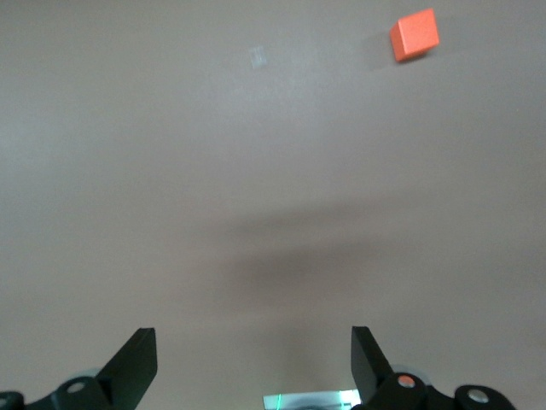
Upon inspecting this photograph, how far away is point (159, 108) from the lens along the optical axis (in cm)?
56.1

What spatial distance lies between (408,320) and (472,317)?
0.114m

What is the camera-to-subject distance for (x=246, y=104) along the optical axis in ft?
1.800

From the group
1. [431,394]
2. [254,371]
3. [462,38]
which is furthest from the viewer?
[254,371]

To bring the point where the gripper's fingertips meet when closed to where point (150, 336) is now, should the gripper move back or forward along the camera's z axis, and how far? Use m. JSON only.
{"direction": "back", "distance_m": 0.020}

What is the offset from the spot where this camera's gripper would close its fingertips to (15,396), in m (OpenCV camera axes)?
(-0.067, -0.006, -0.066)

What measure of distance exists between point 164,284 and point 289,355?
0.281 metres

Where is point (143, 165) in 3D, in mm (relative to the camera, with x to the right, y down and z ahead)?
(-234, -77, 585)

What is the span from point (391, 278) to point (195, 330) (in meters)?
0.387

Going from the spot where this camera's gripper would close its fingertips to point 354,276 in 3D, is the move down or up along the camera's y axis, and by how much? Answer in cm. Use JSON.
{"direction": "down", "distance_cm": 6.0}

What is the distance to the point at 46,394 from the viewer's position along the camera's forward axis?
711 mm

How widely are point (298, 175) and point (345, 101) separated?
143mm

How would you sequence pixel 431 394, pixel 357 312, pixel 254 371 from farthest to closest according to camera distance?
pixel 254 371, pixel 357 312, pixel 431 394

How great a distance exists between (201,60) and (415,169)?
39.6 centimetres

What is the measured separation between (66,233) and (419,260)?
0.656 m

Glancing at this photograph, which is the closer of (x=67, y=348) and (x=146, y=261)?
(x=146, y=261)

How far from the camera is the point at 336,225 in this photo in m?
0.582

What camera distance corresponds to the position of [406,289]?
0.597 meters

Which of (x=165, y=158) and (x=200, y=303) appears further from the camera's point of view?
(x=200, y=303)

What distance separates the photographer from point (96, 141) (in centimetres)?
58.1

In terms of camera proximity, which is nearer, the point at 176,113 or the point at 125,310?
the point at 176,113

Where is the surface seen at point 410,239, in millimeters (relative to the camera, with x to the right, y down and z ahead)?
(236, 54, 577)

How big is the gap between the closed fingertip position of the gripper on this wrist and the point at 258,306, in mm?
479

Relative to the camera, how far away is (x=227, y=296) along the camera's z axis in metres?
0.627

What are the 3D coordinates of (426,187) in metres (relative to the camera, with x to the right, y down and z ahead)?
(0.255, -0.036, 0.556)

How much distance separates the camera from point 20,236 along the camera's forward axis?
63.2cm

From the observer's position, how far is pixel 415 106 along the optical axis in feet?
1.737
